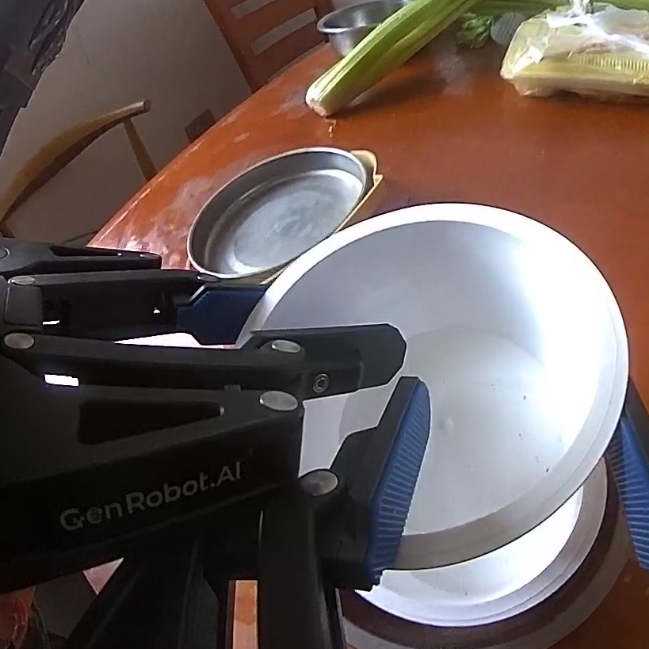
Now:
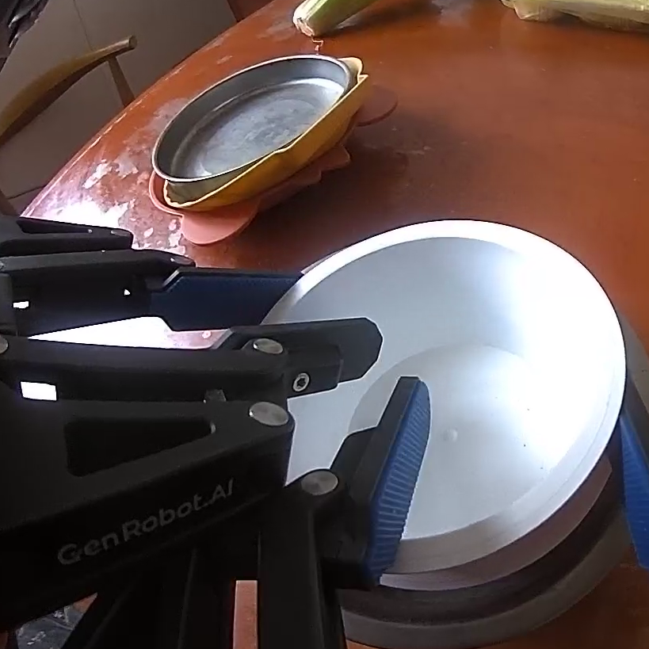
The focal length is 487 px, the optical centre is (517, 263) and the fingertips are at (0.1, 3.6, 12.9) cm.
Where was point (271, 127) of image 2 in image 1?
[295, 219]
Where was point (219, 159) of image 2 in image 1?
[249, 250]
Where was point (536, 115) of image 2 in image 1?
[536, 199]
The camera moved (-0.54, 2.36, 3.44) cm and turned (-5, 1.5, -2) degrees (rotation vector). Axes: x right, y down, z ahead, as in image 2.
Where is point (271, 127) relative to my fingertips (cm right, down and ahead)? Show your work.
In image 1: (295, 219)
Lens distortion: too large to triangulate
Depth ≈ 27.7 cm
Right of the camera ≈ -15.9 cm
Down from the camera ≈ -8.8 cm
Offset = (right, down, depth) - fingertips = (-15.9, -8.8, 27.7) - (0.1, 3.6, 12.9) = (-16.0, -12.4, 14.8) cm
Would closing now pinch that exact spot? no
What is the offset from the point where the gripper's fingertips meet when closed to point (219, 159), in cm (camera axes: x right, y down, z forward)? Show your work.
In image 1: (249, 250)
Lens distortion: too large to triangulate
Depth ≈ 25.7 cm
Right of the camera ≈ -18.6 cm
Down from the camera ≈ -6.4 cm
Offset = (right, down, depth) - fingertips = (-18.6, -6.4, 25.7) - (0.1, 3.6, 12.9) = (-18.7, -10.0, 12.8) cm
Would closing now pinch that exact spot? no
